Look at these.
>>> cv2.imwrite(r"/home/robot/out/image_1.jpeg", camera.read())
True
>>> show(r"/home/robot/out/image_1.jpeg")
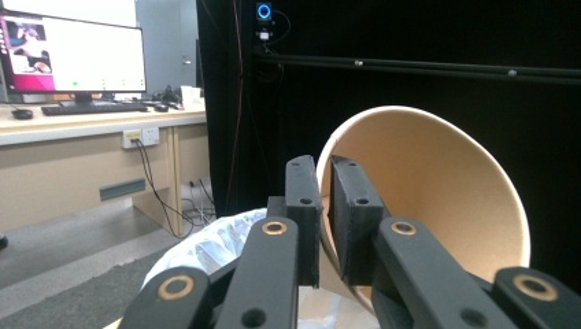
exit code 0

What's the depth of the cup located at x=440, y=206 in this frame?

6.9 inches.

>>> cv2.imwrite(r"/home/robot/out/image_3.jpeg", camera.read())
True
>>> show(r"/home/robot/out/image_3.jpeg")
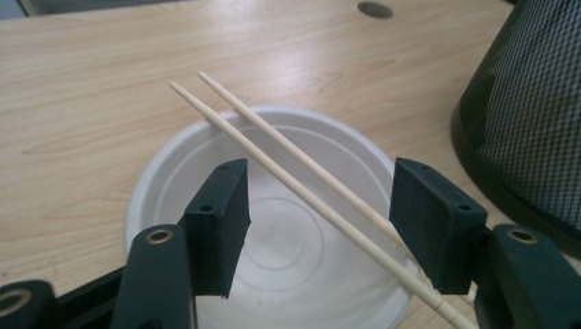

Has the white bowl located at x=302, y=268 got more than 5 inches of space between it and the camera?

Yes.

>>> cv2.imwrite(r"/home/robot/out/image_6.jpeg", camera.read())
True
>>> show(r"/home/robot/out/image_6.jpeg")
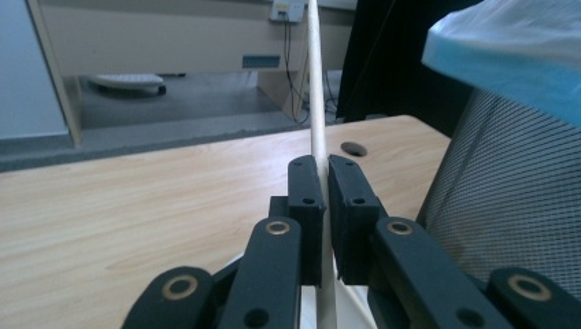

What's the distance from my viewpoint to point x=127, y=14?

46.6 inches.

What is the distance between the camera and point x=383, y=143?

22.8 inches.

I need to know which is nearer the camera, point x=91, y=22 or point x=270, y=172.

Point x=270, y=172.

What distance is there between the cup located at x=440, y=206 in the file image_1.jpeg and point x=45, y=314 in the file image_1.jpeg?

61.9 inches.

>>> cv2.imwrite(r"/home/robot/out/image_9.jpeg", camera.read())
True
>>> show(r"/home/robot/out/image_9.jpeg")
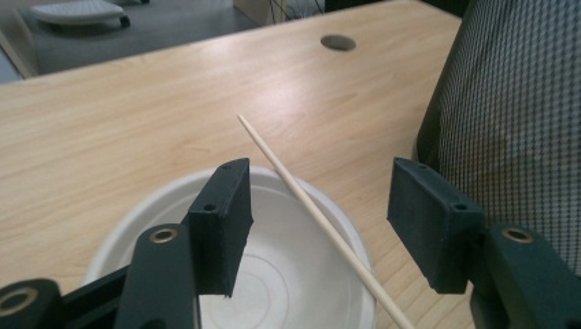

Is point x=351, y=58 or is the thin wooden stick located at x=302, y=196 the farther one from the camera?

Point x=351, y=58.

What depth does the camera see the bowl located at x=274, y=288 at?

7.1 inches.

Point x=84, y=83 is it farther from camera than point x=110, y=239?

Yes.

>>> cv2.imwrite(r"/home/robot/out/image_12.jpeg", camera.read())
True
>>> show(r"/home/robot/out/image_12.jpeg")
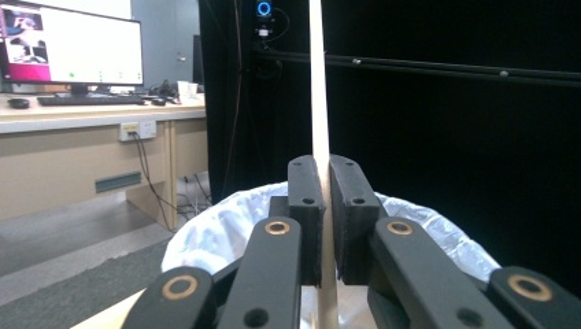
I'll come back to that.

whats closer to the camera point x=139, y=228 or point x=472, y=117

Point x=472, y=117.

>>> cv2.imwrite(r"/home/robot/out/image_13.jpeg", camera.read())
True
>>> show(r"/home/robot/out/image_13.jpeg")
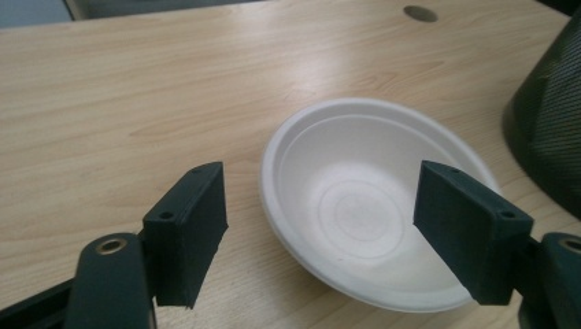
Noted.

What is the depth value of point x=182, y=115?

9.5 inches.

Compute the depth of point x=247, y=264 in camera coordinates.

6.8 inches.

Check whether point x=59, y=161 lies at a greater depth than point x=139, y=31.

No.

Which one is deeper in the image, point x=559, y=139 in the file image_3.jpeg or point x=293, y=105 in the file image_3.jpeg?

Point x=293, y=105 in the file image_3.jpeg.

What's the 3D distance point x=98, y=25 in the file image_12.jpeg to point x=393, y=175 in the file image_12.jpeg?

63.6 inches.

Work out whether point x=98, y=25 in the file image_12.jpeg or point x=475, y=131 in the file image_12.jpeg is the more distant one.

Point x=98, y=25 in the file image_12.jpeg.

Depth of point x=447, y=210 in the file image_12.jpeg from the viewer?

42.2 inches.

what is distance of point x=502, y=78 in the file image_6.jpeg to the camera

7.3 inches.

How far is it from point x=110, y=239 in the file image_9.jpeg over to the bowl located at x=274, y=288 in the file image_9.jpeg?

3.8 inches.

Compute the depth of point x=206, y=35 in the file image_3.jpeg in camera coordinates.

12.2 inches.

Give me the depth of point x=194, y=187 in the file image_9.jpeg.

7.0 inches.

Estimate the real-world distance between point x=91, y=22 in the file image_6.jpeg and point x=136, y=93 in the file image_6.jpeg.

29.0 inches.

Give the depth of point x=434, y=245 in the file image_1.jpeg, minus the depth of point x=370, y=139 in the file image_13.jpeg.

-5.7 inches.

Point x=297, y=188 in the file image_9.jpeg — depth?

6.9 inches.

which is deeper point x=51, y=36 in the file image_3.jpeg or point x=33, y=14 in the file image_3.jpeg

Point x=33, y=14 in the file image_3.jpeg.

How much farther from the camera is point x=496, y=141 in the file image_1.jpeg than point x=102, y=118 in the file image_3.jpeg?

27.6 inches.

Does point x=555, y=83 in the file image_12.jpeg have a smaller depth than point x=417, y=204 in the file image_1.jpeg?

No.

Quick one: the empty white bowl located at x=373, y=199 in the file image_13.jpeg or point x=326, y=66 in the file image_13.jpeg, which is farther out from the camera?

Point x=326, y=66 in the file image_13.jpeg.

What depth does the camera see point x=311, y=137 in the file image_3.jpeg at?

7.2 inches.

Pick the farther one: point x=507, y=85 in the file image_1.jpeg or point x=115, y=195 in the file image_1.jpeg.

Point x=115, y=195 in the file image_1.jpeg.

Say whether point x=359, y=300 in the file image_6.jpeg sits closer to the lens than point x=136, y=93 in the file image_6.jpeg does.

Yes.

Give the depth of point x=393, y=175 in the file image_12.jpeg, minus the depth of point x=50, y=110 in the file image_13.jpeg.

37.3 inches.

